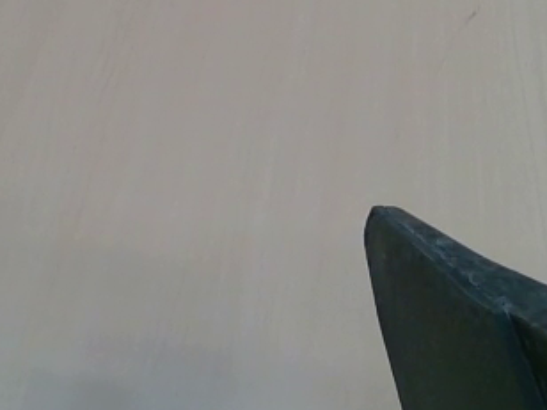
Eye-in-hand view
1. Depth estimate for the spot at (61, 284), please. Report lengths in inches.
9.3 in
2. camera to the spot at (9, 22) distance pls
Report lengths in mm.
292 mm
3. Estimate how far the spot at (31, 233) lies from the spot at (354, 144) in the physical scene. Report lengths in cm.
12.5 cm
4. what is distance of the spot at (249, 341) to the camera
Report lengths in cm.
23.0 cm
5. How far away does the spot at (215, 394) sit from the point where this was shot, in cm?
22.1 cm
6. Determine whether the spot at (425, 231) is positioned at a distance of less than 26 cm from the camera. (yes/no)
yes
